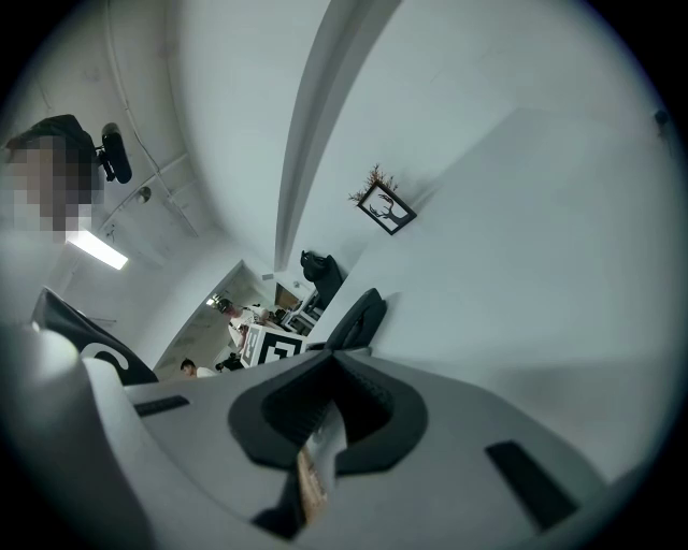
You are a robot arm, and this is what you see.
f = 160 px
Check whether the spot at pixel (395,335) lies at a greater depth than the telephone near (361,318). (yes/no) no
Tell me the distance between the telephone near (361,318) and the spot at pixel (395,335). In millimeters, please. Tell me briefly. Roughly 76 millimeters.
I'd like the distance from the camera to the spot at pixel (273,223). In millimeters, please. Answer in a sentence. It's 1355 millimeters away.
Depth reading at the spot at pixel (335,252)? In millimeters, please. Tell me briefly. Somewhere near 1467 millimeters.
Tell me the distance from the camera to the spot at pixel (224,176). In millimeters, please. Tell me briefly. Approximately 1161 millimeters.
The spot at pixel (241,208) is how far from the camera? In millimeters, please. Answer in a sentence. That's 1473 millimeters.
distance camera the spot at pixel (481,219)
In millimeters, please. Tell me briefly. Estimated at 225 millimeters.
